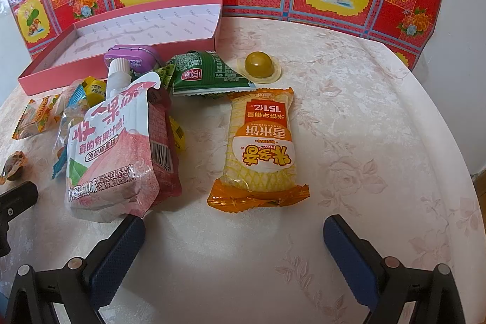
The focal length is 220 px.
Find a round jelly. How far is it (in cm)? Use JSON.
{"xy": [259, 65], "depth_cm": 17.7}
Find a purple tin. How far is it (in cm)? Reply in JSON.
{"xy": [144, 59], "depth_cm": 13.4}
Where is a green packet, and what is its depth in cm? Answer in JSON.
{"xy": [200, 73], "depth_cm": 13.6}
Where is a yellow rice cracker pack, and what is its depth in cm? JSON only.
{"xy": [259, 170], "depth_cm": 10.7}
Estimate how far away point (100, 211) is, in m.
0.09
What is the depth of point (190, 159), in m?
0.14
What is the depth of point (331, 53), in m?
0.22
